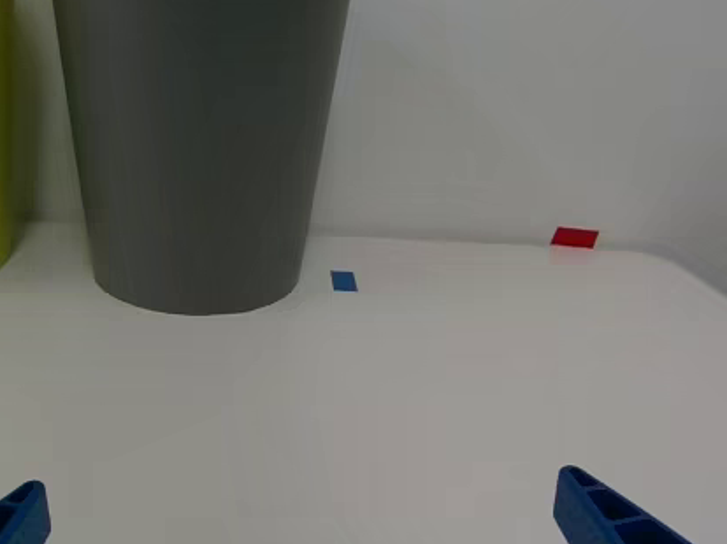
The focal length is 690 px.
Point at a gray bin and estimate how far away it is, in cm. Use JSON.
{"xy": [199, 114], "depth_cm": 40.2}
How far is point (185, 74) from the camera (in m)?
0.39
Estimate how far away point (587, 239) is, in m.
0.68
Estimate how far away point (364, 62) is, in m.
0.58
